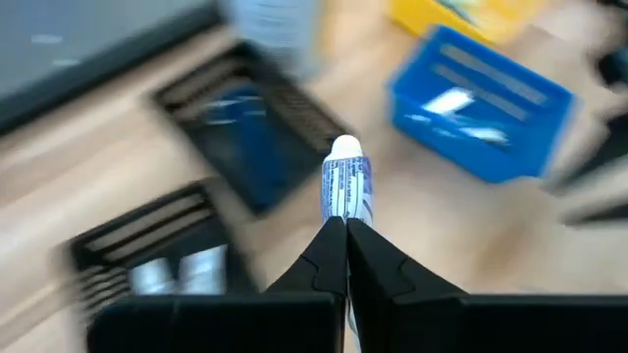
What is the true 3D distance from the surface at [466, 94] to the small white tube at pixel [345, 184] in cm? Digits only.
28.9
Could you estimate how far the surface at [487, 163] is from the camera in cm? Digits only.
29.1
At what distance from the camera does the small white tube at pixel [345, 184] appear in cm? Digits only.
11.8
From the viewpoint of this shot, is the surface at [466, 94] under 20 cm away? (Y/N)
N.
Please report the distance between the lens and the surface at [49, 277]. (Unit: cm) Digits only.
25.8
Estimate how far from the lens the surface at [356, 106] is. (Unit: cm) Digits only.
34.9
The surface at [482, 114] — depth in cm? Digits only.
35.4
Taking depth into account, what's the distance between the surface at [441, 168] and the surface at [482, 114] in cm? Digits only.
8.9
